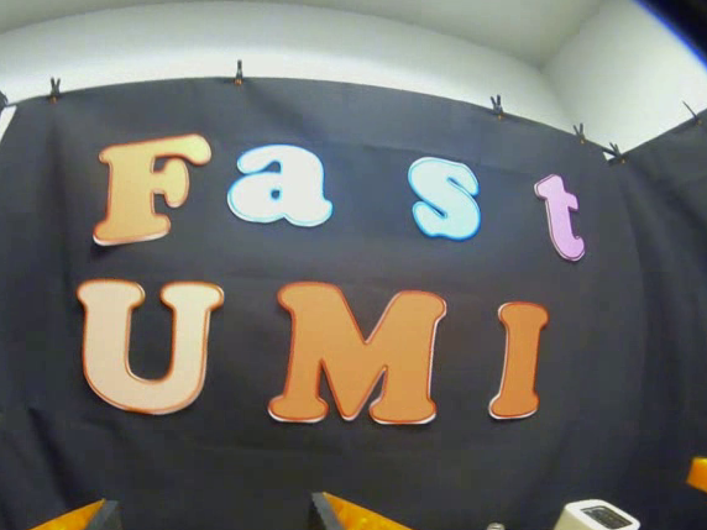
- Point x=361, y=457 and point x=193, y=147: which of them is farther from the lens?
- Point x=193, y=147
- I'd like the distance from the camera to point x=266, y=491.
- Approx. 68.6 cm
- Guess how far point x=391, y=351 is from the lens.
- Approx. 82.1 cm
- At what distance from the camera does point x=12, y=137 appear?
- Approx. 77.9 cm
- What's the distance to point x=474, y=177 from the camera position?
- Approx. 101.9 cm
- How far does point x=293, y=131 lie from the point of view of this shot?
- Approx. 97.1 cm
- Let me check the distance from point x=293, y=131 to point x=361, y=457.
- Approx. 88.7 cm
- How far is it from point x=266, y=491 over to point x=391, y=351?
- Approx. 42.6 cm
